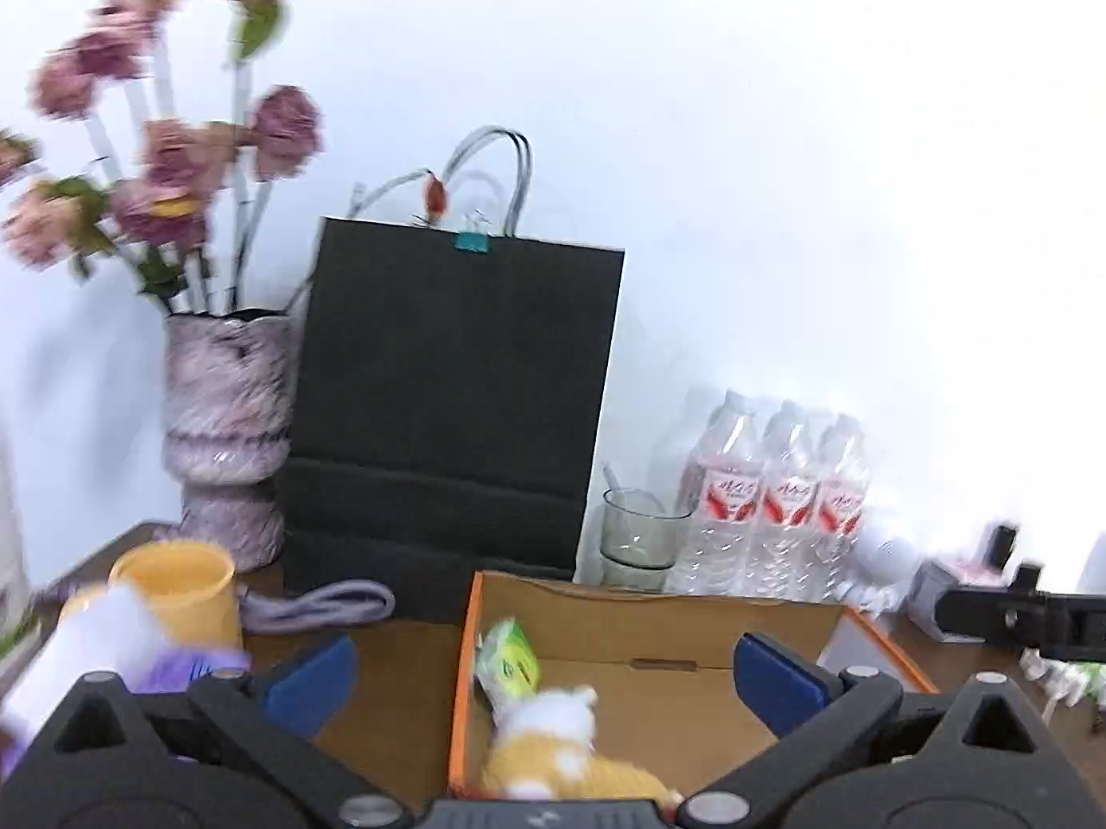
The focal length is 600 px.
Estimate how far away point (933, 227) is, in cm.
53.1
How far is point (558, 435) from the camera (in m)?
0.464
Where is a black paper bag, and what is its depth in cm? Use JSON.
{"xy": [454, 405], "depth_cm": 46.0}
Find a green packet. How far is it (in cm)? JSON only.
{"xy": [510, 659], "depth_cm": 38.6}
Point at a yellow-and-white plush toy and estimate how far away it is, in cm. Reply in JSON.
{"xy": [558, 743], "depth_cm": 29.1}
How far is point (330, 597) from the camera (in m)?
0.456
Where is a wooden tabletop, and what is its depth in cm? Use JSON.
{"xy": [399, 723], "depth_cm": 36.5}
